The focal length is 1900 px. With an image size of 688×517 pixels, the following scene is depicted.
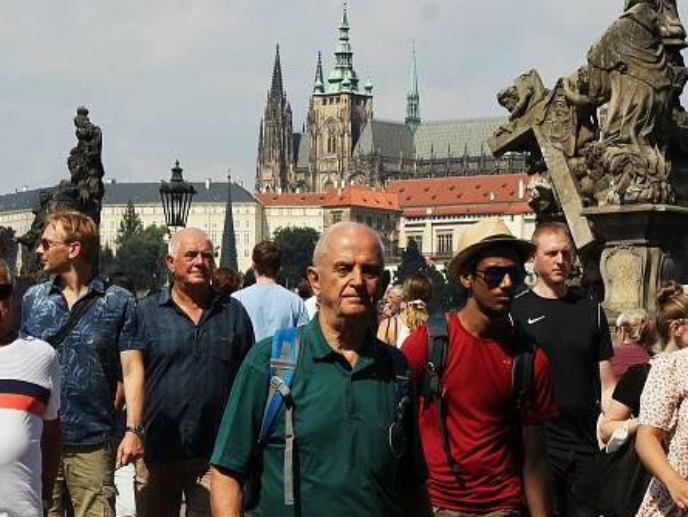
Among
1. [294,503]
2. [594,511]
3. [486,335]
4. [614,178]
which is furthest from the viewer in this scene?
[614,178]

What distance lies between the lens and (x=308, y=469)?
442 centimetres

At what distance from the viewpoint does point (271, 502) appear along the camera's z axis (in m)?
4.47

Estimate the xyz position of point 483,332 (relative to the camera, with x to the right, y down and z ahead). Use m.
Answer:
(0.40, 0.21, 5.56)

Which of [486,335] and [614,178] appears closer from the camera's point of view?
[486,335]

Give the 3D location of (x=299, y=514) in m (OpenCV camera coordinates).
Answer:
(-0.10, 0.59, 4.42)

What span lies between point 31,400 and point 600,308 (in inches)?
92.6

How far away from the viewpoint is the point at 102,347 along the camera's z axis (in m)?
7.63

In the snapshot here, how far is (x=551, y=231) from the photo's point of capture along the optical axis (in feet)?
23.4

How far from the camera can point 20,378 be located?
5.92 metres

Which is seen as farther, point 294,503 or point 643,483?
point 643,483

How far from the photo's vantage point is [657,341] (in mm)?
8806

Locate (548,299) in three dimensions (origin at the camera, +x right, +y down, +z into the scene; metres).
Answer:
(0.76, 0.15, 7.16)

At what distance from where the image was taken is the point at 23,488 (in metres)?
5.89

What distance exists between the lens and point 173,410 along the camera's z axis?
7.65m

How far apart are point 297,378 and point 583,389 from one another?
277cm

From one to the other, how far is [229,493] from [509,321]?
1397mm

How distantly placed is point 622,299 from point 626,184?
3.08 feet

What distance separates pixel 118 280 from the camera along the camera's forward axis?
1707 cm

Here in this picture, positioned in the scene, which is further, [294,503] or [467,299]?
[467,299]

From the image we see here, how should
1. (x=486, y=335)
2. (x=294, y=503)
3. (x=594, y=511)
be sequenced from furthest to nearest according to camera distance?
1. (x=594, y=511)
2. (x=486, y=335)
3. (x=294, y=503)

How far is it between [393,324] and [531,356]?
7662 millimetres

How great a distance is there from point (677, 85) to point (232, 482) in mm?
11682
